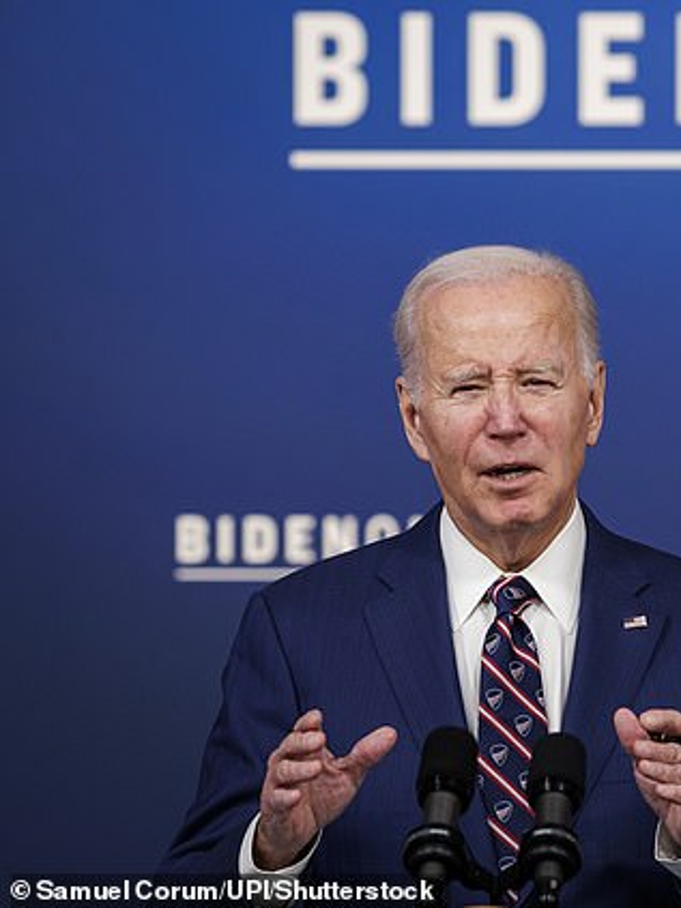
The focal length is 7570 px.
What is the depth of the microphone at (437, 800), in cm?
592.4
